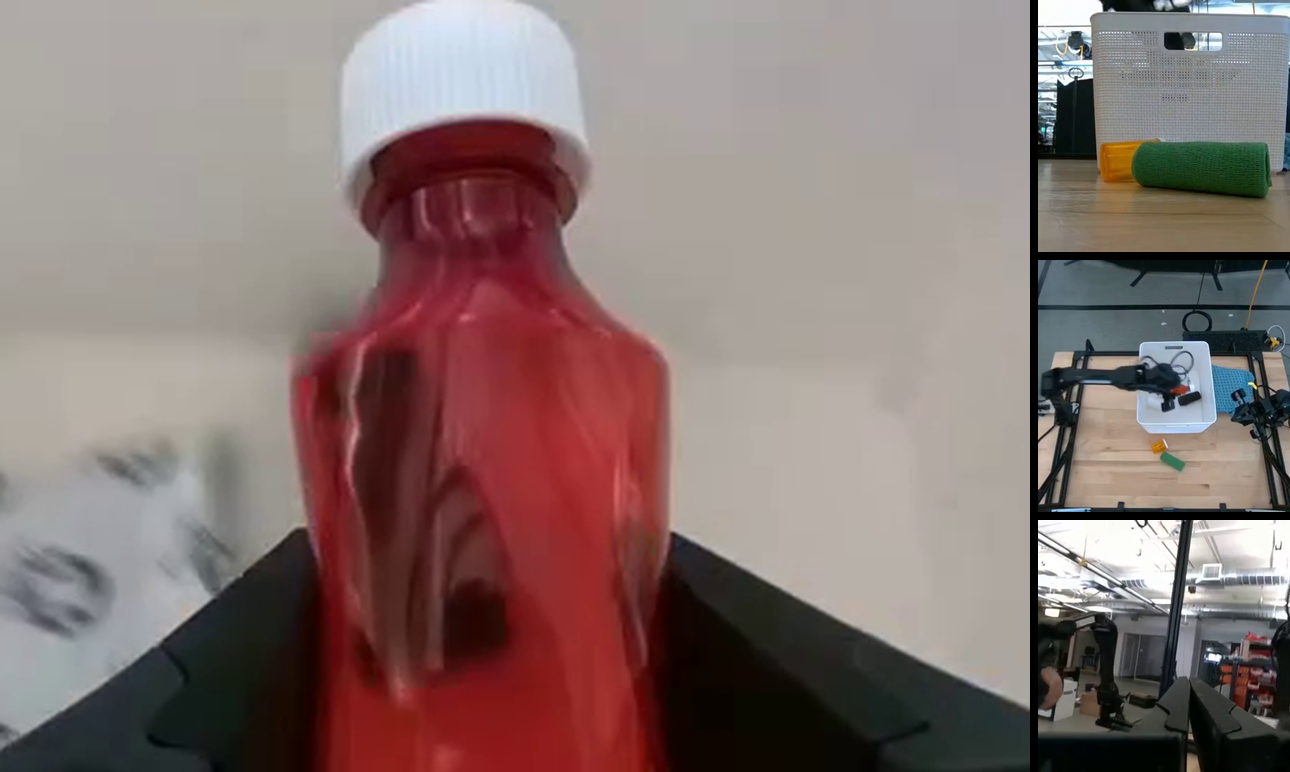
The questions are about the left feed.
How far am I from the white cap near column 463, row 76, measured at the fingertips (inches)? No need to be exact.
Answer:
Approx. 2 inches
